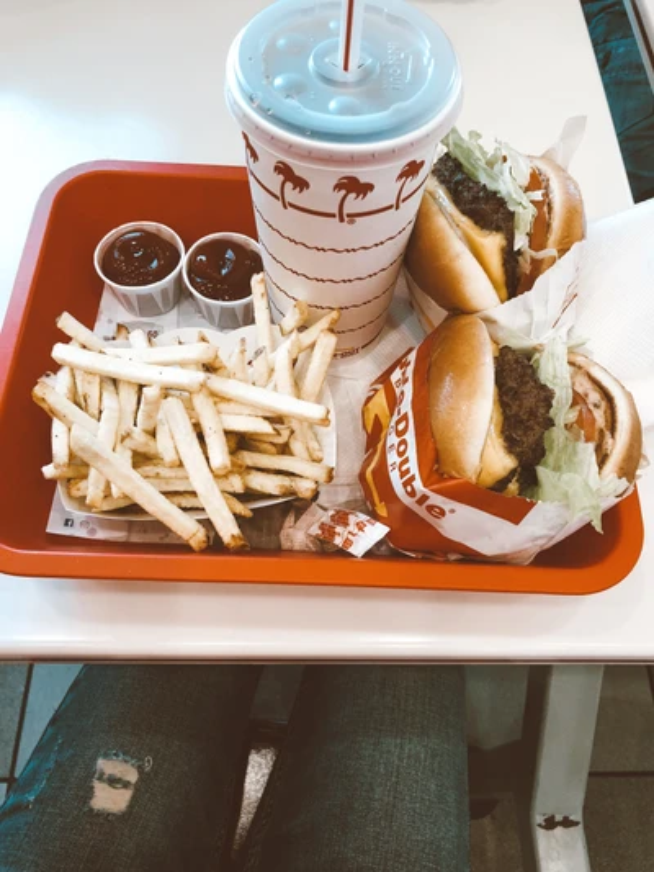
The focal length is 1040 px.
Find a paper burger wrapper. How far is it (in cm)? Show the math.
Pixel: (435, 494)
Opposite edges: (363, 406), (524, 563)
Span in the image = √((524 - 363)² + (563 - 406)²) = 225 px
Actual span ≈ 11.2 cm
Distance = focal length × actual span / span in the image = 1040 × 11.2 / 225 = 51.8 cm
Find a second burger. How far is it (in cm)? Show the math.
Pixel: (491, 224)
Opposite edges: (417, 301), (555, 162)
Span in the image = √((555 - 417)² + (301 - 162)²) = 196 px
Actual span ≈ 10.6 cm
Distance = focal length × actual span / span in the image = 1040 × 10.6 / 196 = 56.2 cm
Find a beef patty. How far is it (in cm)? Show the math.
Pixel: (481, 211)
Opposite edges: (443, 154), (519, 282)
Span in the image = √((519 - 443)² + (282 - 154)²) = 149 px
Actual span ≈ 8.0 cm
Distance = focal length × actual span / span in the image = 1040 × 8.0 / 149 = 55.8 cm
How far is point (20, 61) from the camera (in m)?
0.728
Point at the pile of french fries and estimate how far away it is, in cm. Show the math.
Pixel: (190, 419)
Opposite edges: (53, 436), (327, 409)
Span in the image = √((327 - 53)² + (436 - 409)²) = 275 px
Actual span ≈ 14.4 cm
Distance = focal length × actual span / span in the image = 1040 × 14.4 / 275 = 54.5 cm
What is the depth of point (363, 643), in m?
0.525
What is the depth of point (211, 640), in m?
0.523
